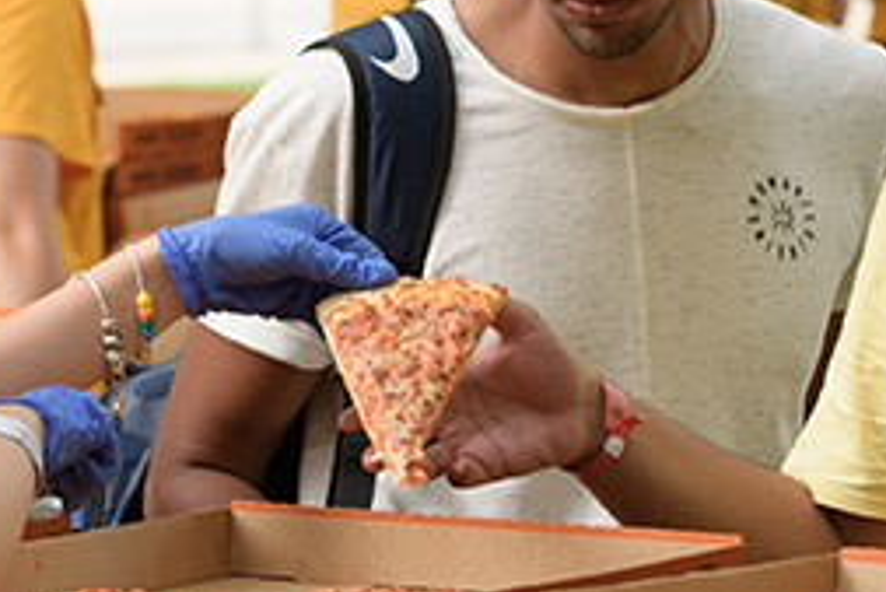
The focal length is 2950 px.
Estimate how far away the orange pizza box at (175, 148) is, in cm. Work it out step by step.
Opposite edges: (103, 98), (248, 98)
True size ≈ 32.9 cm
Size in pixels = 248 - 103 = 145 px
Distance = focal length × true size / size in pixels = 2950 × 32.9 / 145 = 669.3 cm
